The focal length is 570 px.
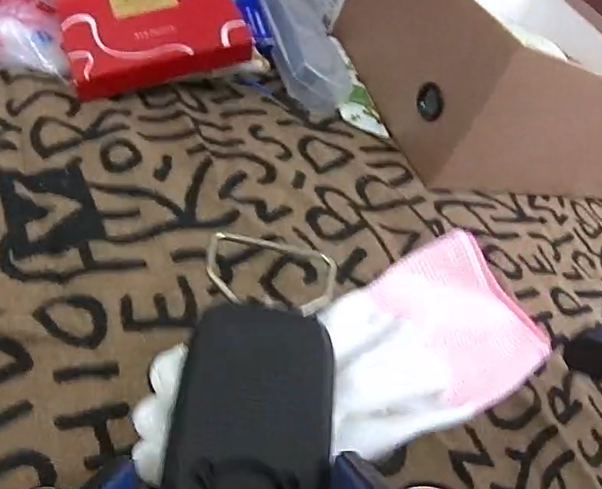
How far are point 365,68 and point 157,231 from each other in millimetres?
245

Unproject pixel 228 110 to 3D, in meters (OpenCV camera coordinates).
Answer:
(-0.043, -0.084, 0.349)

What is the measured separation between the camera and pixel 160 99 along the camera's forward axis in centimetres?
33.0

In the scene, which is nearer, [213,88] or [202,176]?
[202,176]

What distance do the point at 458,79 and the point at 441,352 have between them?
7.70 inches

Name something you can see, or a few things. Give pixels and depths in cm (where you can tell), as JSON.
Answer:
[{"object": "black hand scale", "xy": [246, 437], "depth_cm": 13.1}, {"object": "wire hook", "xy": [269, 269]}]

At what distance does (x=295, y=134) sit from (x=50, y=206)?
0.164 metres

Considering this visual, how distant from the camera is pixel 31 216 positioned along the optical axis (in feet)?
0.767

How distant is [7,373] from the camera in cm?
18.1

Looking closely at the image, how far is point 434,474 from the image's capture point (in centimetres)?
21.4

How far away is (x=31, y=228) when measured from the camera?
0.230 meters

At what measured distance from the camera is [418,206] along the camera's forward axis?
0.348 metres

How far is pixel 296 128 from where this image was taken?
0.360 meters

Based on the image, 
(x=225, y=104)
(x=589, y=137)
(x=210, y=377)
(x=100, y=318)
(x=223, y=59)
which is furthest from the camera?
(x=589, y=137)

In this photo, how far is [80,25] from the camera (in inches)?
11.85

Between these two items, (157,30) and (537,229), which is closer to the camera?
(157,30)

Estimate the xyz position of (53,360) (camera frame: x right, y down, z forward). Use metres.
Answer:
(-0.089, 0.041, 0.191)

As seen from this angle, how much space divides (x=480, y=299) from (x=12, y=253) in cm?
19.8
